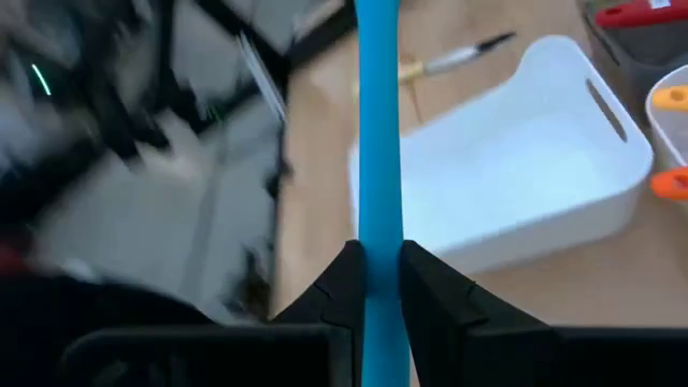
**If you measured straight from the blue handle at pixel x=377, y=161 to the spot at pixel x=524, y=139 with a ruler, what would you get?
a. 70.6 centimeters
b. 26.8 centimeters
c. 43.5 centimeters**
b

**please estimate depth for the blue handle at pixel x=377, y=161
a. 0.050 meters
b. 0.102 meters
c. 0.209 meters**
b

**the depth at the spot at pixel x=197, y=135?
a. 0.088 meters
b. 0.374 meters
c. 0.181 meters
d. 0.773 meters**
d

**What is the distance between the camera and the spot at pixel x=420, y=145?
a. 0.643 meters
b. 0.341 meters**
b

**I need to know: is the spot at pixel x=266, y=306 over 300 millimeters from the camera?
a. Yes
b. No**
a

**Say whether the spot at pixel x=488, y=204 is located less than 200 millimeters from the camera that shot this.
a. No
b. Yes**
a

